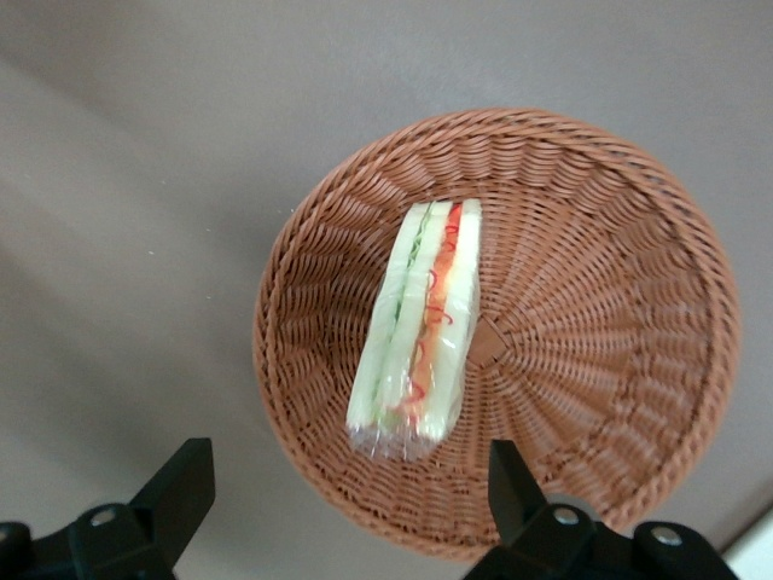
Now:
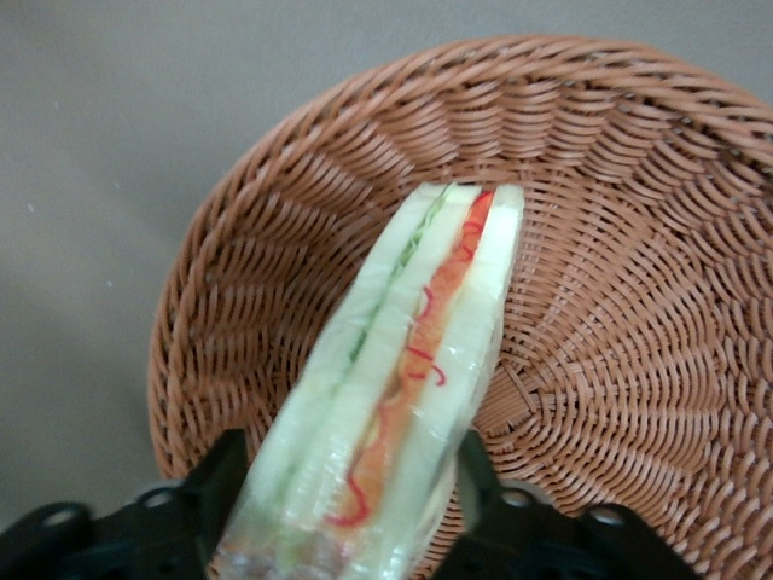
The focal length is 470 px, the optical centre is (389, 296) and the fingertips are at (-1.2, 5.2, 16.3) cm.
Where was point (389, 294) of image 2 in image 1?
[409, 277]
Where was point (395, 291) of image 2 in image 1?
[412, 275]
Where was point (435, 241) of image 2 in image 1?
[430, 240]
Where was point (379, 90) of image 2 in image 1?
[380, 153]
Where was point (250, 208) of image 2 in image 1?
[308, 234]
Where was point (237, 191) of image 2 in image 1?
[299, 225]
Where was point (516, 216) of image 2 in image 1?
[478, 219]
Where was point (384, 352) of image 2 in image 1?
[414, 311]
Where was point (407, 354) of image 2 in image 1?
[427, 310]
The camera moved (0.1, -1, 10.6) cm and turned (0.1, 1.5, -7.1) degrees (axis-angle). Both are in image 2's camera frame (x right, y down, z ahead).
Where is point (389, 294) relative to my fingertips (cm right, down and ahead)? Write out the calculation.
Match in image 1: (409, 277)
Lens distortion: small, but the parallax is too slight for a reliable depth
Estimated depth ≈ 15.9 cm
Right of the camera = (x - centre x) × depth / focal length = (389 - 389) × 15.9 / 470 = 0.0 cm
Down from the camera = (y - centre y) × depth / focal length = (294 - 296) × 15.9 / 470 = -0.1 cm
From the fingertips = (right, down, depth) - fingertips = (0.0, -0.1, 15.9) - (-1.2, 5.2, 16.3) = (1.2, -5.3, -0.4) cm
Is that point where the fingertips would close? no
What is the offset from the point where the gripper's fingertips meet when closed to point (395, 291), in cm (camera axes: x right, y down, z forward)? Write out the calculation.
Match in image 1: (412, 275)
Lens distortion: small, but the parallax is too slight for a reliable depth
Estimated depth ≈ 15.9 cm
Right of the camera = (x - centre x) × depth / focal length = (395 - 389) × 15.9 / 470 = 0.2 cm
Down from the camera = (y - centre y) × depth / focal length = (291 - 296) × 15.9 / 470 = -0.2 cm
From the fingertips = (right, down, depth) - fingertips = (0.2, -0.2, 15.9) - (-1.2, 5.2, 16.3) = (1.4, -5.4, -0.4) cm
Is that point where the fingertips would close? no
